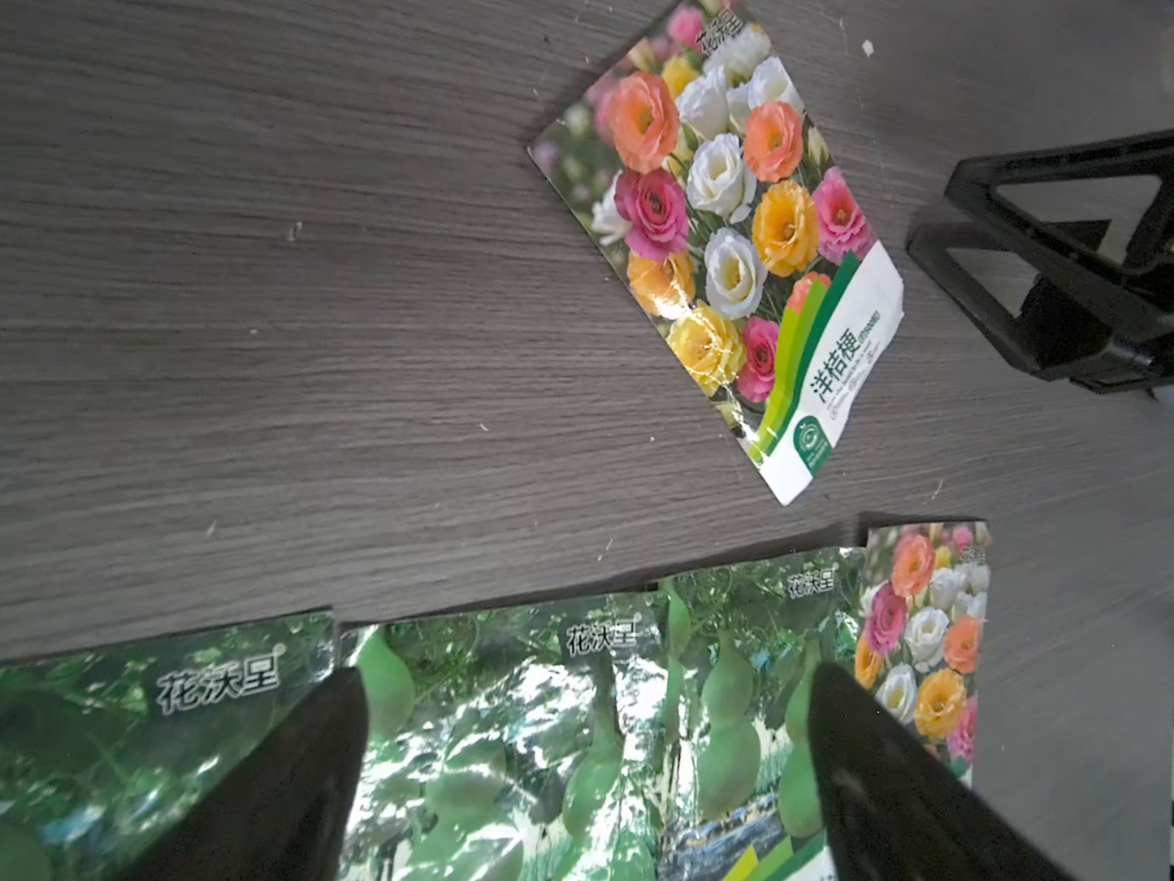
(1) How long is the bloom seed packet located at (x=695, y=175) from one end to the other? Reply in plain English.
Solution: The length of the bloom seed packet located at (x=695, y=175) is about 16.4 cm.
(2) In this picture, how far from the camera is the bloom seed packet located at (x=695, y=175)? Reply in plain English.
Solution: In camera coordinates, the bloom seed packet located at (x=695, y=175) has a depth of 20.5 cm.
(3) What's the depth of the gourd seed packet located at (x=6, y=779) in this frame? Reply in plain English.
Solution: The gourd seed packet located at (x=6, y=779) is at a depth of 12.3 cm.
